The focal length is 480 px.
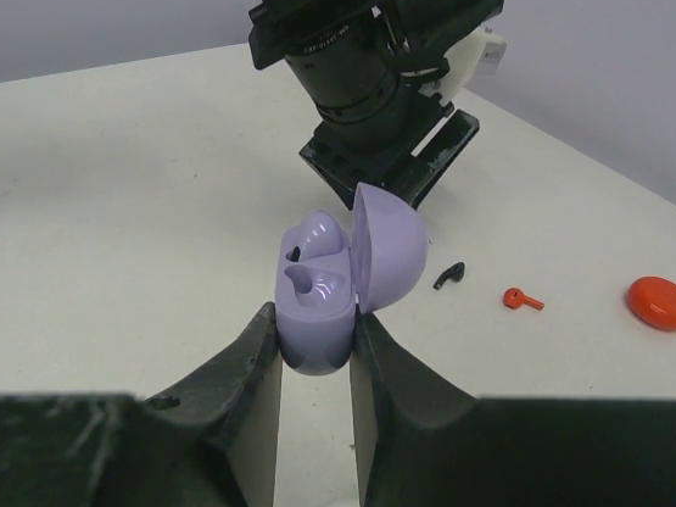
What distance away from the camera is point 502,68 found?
64.9 cm

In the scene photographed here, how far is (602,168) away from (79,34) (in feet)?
2.331

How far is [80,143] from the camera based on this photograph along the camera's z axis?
0.481 m

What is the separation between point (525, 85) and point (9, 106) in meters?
0.629

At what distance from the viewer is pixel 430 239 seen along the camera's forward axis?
43.5cm

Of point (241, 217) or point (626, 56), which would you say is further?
point (626, 56)

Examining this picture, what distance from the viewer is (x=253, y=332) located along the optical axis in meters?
0.115

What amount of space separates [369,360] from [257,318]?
0.041 meters

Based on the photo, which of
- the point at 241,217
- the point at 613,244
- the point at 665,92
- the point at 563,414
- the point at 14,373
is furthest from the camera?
the point at 665,92

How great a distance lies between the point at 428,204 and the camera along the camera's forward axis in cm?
47.4

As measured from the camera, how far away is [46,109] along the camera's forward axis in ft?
1.718

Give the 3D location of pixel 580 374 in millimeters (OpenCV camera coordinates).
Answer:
(175, 88, 345)

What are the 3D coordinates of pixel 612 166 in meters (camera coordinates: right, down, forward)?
(0.330, -0.105, 0.579)

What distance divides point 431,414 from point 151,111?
0.563 m

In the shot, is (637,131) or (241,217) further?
(637,131)

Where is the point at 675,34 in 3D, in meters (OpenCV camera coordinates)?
(0.338, -0.219, 0.485)

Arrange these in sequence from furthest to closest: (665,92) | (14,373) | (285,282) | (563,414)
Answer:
(665,92), (14,373), (285,282), (563,414)

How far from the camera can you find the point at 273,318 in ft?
0.417

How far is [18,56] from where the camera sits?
0.623 meters

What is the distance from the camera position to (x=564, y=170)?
1.804ft

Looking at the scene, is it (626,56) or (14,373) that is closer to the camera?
(14,373)

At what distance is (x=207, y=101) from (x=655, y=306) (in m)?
0.509

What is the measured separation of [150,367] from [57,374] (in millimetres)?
57
